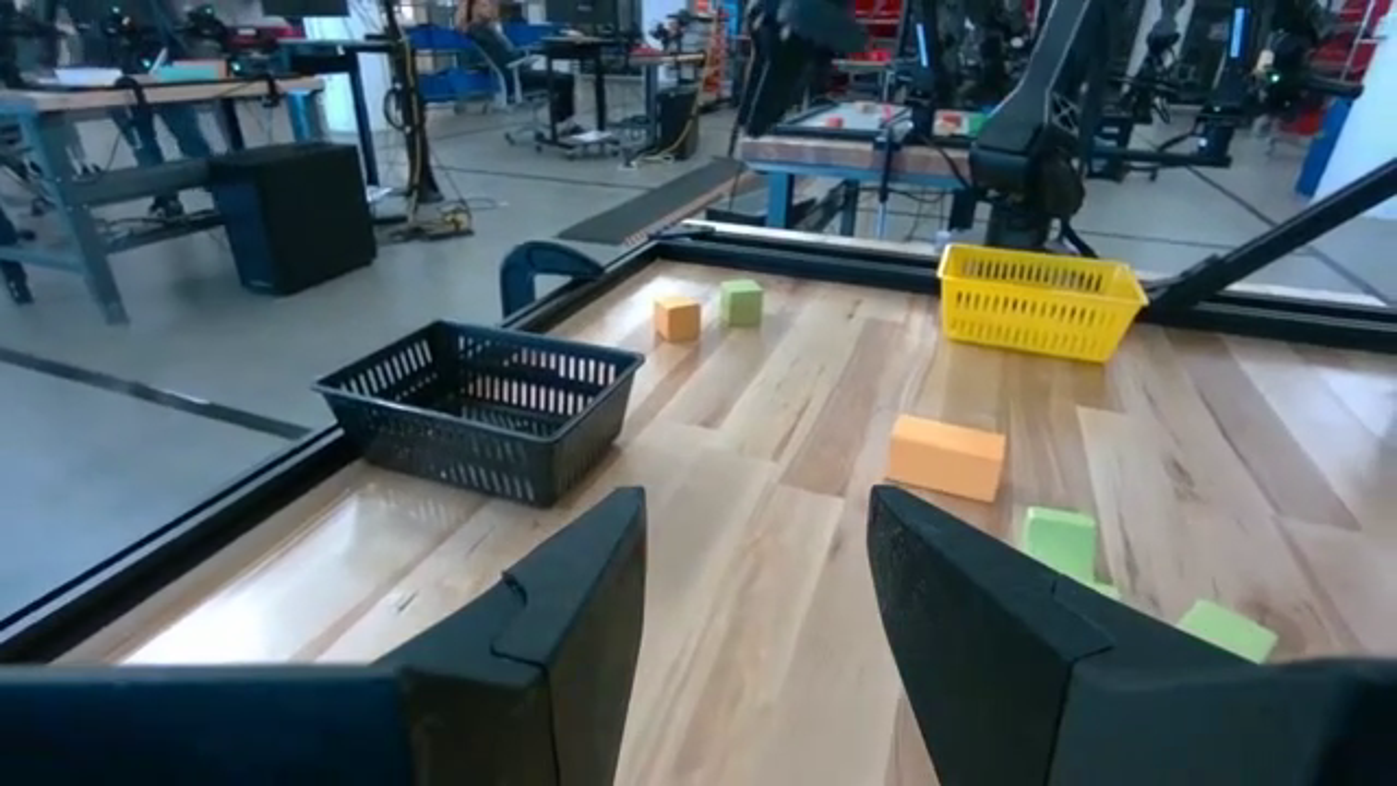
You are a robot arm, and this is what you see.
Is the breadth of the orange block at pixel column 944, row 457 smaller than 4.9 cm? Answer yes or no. yes
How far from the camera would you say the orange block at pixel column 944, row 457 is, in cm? 39.0 cm, roughly.
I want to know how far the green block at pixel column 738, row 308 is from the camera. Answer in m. The green block at pixel column 738, row 308 sits about 0.616 m away.
